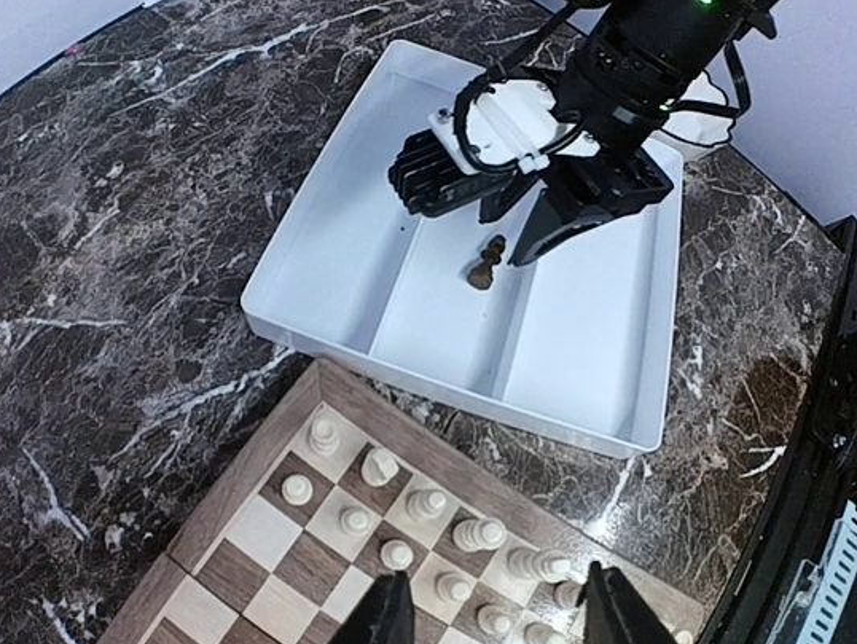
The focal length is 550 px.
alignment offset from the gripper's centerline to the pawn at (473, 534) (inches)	left: 0.4, down: 5.5
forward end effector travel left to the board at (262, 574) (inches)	4.0
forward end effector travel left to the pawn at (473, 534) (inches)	5.6
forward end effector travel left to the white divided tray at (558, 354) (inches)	10.2
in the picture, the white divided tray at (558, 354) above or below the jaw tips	above
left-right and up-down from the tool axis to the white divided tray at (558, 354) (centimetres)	right: 4.4, down: 9.2
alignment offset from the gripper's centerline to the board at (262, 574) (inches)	left: 4.6, down: 5.3
